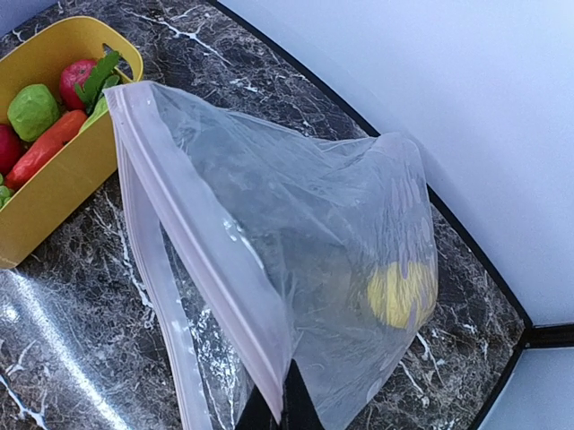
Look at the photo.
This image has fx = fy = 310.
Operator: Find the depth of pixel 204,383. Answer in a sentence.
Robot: The image puts pixel 204,383 at a depth of 26.7 cm.
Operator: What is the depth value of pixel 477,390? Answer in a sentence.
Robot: Measured from the camera, pixel 477,390 is 33.2 cm away.
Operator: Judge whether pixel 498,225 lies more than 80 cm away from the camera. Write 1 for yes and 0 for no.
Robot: 0
